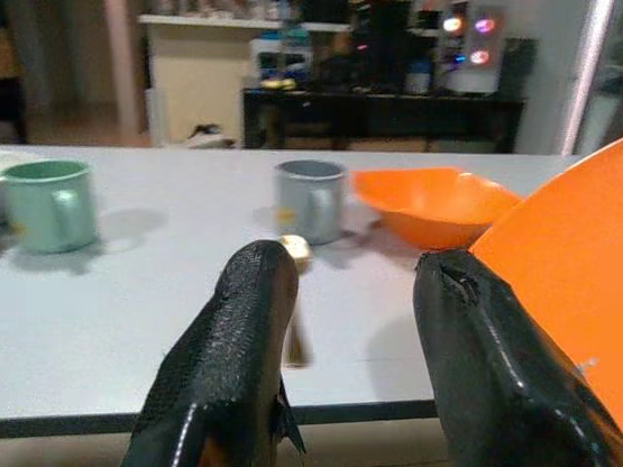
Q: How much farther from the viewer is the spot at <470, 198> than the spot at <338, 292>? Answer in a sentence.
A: Taking the spot at <338, 292> as the reference, the spot at <470, 198> is farther away by 0.144 m.
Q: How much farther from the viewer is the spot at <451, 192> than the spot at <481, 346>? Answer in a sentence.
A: Taking the spot at <481, 346> as the reference, the spot at <451, 192> is farther away by 0.524 m.
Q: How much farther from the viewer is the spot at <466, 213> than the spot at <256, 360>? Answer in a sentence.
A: Taking the spot at <256, 360> as the reference, the spot at <466, 213> is farther away by 0.490 m.
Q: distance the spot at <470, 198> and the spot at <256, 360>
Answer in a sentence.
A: A string stretched from the spot at <470, 198> to the spot at <256, 360> would measure 0.544 m.
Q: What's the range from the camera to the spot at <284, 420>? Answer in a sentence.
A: The photo places the spot at <284, 420> at a depth of 0.077 m.
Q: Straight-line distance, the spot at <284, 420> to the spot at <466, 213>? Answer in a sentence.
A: The straight-line distance between the spot at <284, 420> and the spot at <466, 213> is 0.516 m.
